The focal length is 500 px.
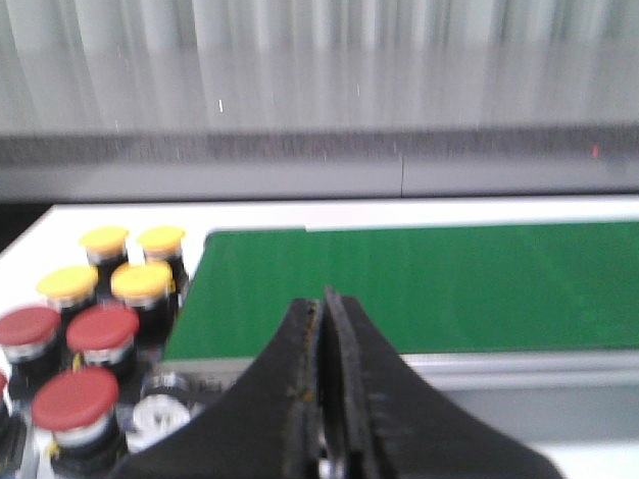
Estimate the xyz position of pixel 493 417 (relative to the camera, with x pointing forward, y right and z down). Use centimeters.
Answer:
(29.0, 9.8, 10.0)

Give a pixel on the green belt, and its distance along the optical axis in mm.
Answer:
(422, 284), 328 mm

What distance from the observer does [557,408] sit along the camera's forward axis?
0.937 ft

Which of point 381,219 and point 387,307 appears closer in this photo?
point 387,307

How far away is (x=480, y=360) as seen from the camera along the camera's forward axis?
26.9cm

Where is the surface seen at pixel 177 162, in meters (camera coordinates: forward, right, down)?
(0.574, -0.164, -0.089)

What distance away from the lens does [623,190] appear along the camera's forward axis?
0.591 metres

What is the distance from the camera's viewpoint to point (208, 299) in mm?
323

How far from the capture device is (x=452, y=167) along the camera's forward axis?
573 millimetres

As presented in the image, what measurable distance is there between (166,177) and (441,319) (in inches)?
15.82

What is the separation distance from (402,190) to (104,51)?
71.3 centimetres

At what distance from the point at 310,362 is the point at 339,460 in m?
0.016

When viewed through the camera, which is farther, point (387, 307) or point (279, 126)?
point (279, 126)

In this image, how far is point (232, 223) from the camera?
0.553 m

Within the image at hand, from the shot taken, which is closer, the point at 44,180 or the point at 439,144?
the point at 439,144

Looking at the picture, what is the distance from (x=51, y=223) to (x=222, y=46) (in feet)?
1.915

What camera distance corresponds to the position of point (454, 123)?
0.549 metres

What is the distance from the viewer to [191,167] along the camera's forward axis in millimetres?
578
